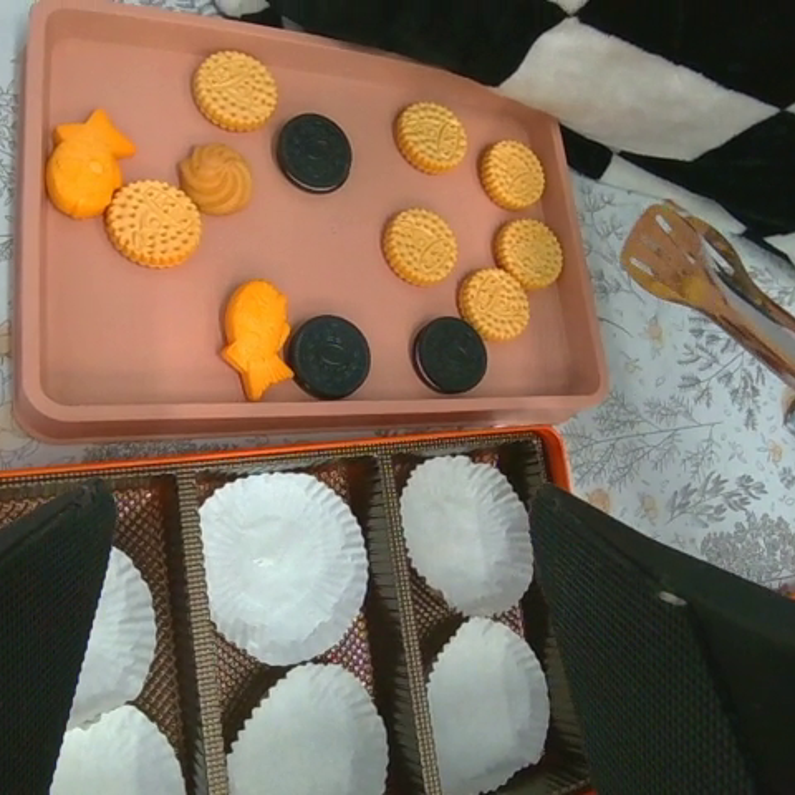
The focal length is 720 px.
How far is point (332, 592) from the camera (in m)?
0.38
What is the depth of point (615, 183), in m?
0.54
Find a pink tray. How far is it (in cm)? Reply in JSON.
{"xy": [128, 376], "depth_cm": 35.8}
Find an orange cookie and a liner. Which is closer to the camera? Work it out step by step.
Orange cookie: at (509, 166), depth ≈ 46.8 cm
Liner: at (206, 683), depth ≈ 31.5 cm
Comparison: 31.5 < 46.8
Closer: liner
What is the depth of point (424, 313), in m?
0.43
